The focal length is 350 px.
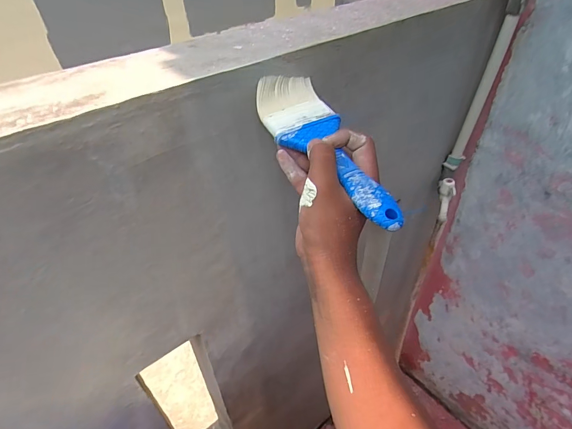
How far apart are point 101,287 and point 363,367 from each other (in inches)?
11.19

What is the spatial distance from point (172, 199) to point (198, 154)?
5.7 centimetres

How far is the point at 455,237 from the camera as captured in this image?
1037 mm

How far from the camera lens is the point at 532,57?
0.70 meters

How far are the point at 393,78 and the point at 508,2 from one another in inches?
11.09

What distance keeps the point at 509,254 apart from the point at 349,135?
814mm

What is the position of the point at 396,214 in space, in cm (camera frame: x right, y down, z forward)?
(8.9, 0.0, 28.1)

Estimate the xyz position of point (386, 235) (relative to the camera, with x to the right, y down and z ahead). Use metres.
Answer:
(0.256, 0.052, 0.897)

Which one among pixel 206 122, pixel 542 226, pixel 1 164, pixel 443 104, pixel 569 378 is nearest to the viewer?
pixel 1 164

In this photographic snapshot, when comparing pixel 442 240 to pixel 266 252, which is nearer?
pixel 266 252

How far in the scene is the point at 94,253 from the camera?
356 mm

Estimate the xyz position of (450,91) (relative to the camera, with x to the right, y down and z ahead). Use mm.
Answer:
(336, -252, 718)

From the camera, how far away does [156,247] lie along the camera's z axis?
0.40m

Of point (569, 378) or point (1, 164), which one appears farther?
point (569, 378)

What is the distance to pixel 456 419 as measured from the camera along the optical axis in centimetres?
146.2

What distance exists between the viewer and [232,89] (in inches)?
14.39

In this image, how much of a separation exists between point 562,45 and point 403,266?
0.62 m

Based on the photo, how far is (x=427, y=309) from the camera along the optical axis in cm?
126.6

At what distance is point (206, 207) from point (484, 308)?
994 millimetres

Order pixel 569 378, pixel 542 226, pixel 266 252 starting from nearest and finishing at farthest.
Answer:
pixel 266 252 < pixel 542 226 < pixel 569 378

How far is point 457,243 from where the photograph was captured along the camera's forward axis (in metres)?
1.04

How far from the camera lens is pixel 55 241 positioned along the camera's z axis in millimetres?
324

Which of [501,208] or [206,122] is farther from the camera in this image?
[501,208]
